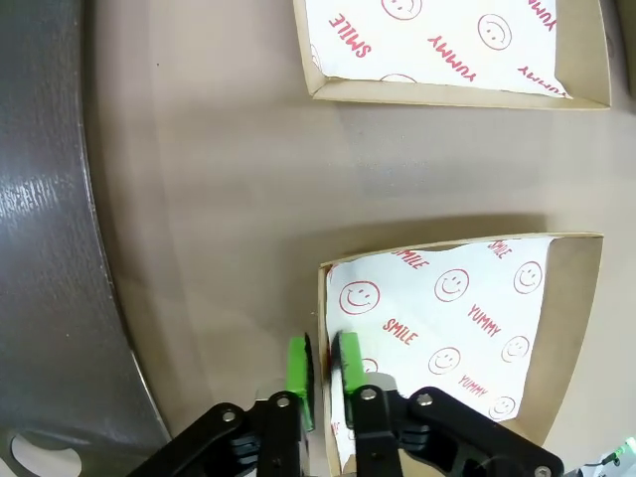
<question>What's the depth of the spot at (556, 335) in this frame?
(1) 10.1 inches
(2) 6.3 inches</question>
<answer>(2) 6.3 inches</answer>
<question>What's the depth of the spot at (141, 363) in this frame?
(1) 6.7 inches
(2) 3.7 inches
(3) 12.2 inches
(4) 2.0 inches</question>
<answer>(1) 6.7 inches</answer>
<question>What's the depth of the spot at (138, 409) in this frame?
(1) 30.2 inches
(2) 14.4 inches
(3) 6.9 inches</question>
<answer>(3) 6.9 inches</answer>
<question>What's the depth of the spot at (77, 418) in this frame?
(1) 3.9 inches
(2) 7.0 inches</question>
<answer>(2) 7.0 inches</answer>
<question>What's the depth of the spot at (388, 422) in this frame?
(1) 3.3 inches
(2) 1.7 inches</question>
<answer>(1) 3.3 inches</answer>
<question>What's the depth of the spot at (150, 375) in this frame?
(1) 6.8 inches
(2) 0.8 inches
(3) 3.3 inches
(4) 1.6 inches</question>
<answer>(1) 6.8 inches</answer>
